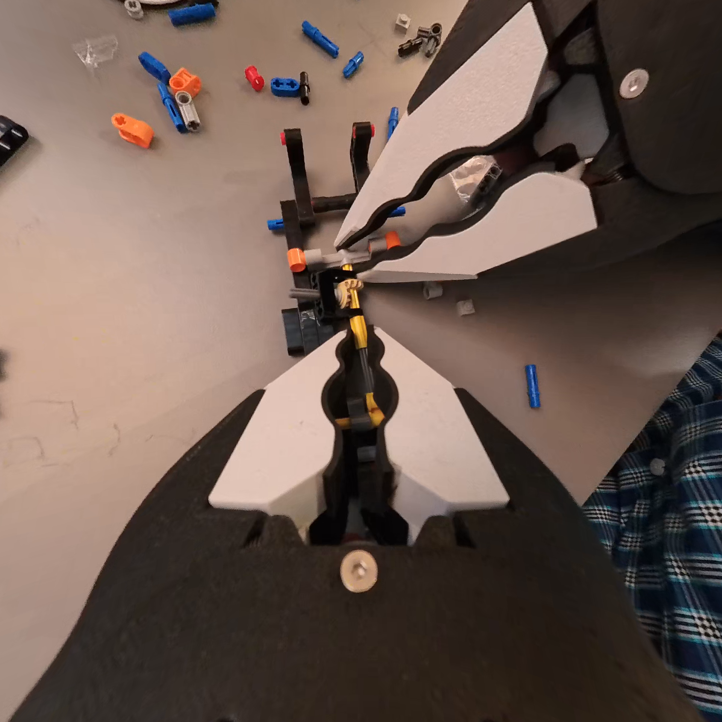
Prompt: camera to the plaid sleeve near (665, 508) distance pls
[A] 0.073 m
[B] 0.160 m
Response: [B]

Prompt: camera to the lego assembly near (301, 203) distance pls
[A] 0.090 m
[B] 0.155 m
[C] 0.266 m
[D] 0.457 m
Response: [B]

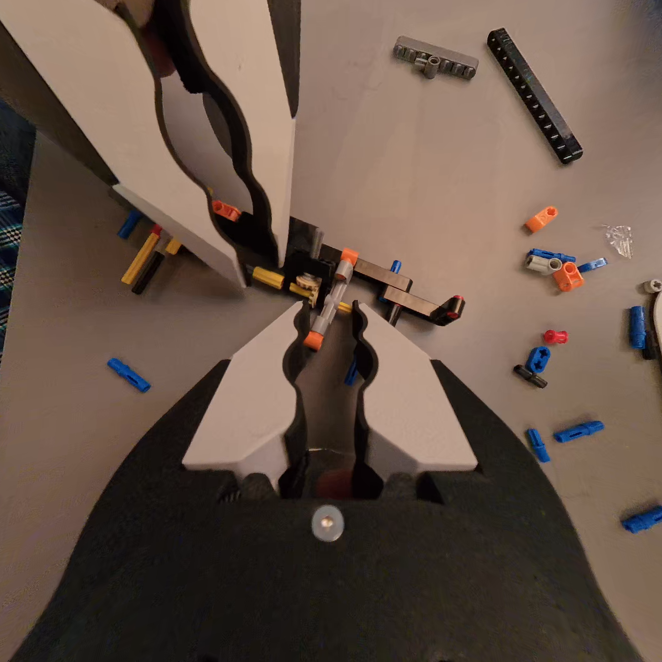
Prompt: camera to the assembly near (311, 272) distance pls
[A] 0.266 m
[B] 0.143 m
[C] 0.077 m
Response: [B]

Prompt: camera to the grey beam near (435, 61) distance pls
[A] 1.900 m
[B] 0.178 m
[C] 0.392 m
[D] 0.863 m
Response: [B]

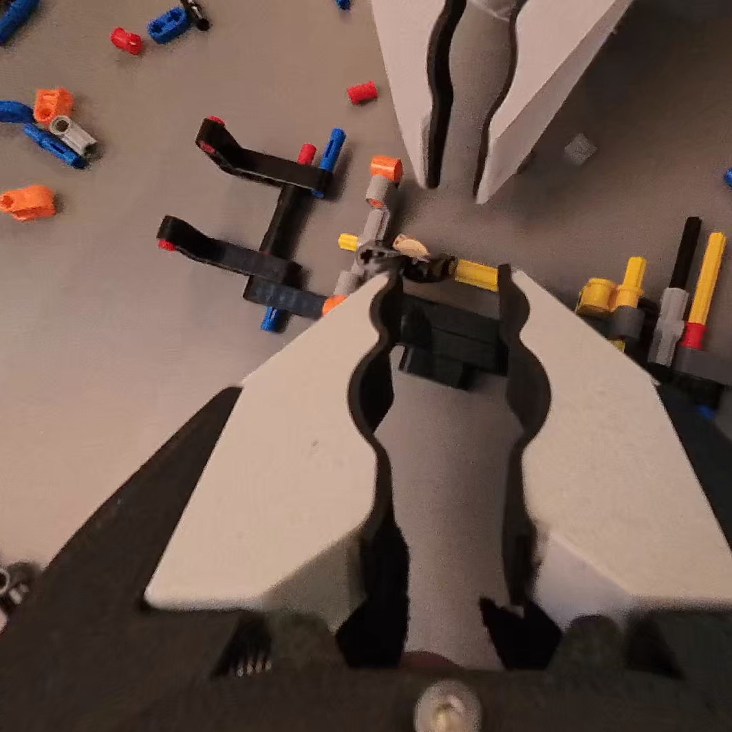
Prompt: camera to the black block near (446, 340) distance pls
[A] 0.166 m
[B] 0.254 m
Response: [A]

Prompt: camera to the spot at (348, 139) distance pls
[A] 0.403 m
[B] 0.136 m
[C] 0.281 m
[D] 0.195 m
Response: [D]

